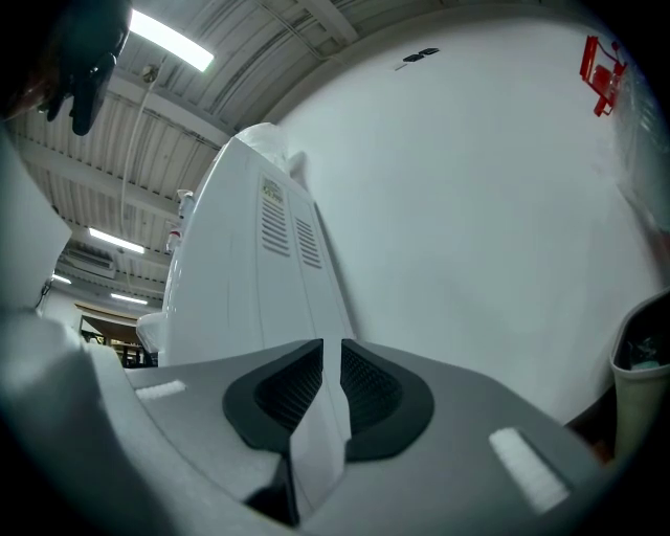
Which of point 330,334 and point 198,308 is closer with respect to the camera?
point 198,308

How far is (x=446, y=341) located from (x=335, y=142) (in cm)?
68.1

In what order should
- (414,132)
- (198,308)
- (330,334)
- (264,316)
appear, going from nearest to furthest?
(198,308) < (264,316) < (330,334) < (414,132)

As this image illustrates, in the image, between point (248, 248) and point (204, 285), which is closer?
point (204, 285)

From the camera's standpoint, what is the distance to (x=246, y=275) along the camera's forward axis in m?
0.171

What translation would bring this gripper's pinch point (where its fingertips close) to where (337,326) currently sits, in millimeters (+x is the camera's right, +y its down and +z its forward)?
(11, 51, 158)

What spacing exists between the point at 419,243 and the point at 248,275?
28.4 cm

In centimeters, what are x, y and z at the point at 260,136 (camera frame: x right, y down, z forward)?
(-28.2, -48.5, 46.9)

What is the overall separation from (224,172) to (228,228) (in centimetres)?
11.9

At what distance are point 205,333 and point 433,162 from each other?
48.2 centimetres

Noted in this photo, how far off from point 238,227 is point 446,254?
0.330 meters

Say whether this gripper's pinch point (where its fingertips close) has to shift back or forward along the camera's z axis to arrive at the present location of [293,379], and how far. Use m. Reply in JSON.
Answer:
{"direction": "back", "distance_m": 0.032}

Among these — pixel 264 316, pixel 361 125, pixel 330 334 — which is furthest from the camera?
pixel 361 125

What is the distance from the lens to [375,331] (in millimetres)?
282

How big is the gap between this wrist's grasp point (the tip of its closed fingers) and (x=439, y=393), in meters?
0.077

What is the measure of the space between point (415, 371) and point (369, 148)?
1.767 feet

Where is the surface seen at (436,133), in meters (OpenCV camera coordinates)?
(0.260, -0.342, 0.300)

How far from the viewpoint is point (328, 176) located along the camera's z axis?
0.474 m

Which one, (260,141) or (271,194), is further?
(260,141)

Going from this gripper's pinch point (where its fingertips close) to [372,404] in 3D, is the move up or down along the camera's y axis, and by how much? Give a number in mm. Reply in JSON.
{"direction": "down", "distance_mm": 24}

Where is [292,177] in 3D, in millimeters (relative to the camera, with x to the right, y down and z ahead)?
(-177, -366, 600)

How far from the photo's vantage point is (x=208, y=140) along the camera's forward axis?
134.6cm

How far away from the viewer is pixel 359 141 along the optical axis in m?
0.443

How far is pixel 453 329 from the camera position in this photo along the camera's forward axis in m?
0.211

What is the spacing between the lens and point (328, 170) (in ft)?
1.588

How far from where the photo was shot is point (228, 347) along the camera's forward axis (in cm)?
12.2

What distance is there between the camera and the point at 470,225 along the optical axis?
230 millimetres
